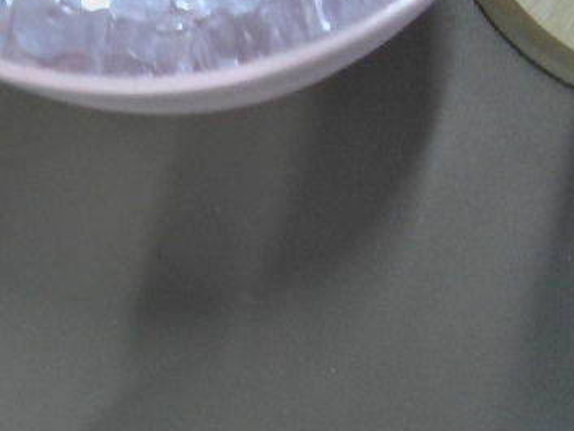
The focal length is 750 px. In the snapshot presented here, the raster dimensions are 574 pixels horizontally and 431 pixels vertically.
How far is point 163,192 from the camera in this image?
250mm

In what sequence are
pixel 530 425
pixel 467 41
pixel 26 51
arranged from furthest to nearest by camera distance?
pixel 467 41 → pixel 530 425 → pixel 26 51

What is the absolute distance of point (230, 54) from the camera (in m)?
0.189

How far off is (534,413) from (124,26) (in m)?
0.169

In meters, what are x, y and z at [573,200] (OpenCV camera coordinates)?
(0.093, -0.005, 0.249)

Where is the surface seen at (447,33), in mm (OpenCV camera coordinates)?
(54, -61, 259)

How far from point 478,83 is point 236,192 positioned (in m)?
0.089

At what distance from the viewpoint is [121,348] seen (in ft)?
0.792

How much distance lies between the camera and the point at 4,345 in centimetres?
24.1

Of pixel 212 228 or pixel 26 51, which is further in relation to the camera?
pixel 212 228

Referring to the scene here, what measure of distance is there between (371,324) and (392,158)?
0.182ft

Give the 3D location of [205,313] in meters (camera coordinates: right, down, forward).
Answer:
(-0.027, 0.032, 0.243)

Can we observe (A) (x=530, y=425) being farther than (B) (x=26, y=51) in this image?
Yes

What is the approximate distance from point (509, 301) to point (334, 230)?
0.061 metres

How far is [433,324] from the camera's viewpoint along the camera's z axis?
242 millimetres

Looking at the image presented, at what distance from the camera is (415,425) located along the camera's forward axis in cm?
23.7

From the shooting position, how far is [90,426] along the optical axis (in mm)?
237

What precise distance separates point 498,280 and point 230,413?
0.096 metres

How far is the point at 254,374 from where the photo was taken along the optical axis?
24.0 centimetres

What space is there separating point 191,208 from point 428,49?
0.096 meters

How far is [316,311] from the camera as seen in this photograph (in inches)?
9.57

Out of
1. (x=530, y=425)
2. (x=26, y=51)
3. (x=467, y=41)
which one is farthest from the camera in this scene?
(x=467, y=41)

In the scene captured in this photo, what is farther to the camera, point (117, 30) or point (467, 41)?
point (467, 41)
